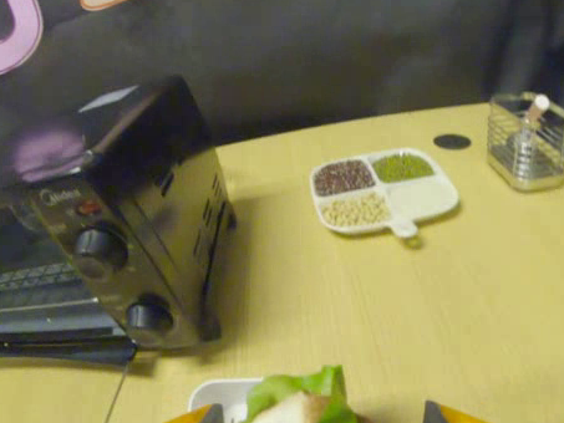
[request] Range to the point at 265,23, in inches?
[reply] 23.0 inches
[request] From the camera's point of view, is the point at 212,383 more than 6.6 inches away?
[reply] Yep
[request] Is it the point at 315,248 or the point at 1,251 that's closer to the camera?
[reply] The point at 315,248
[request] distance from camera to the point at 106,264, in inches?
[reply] 9.2 inches
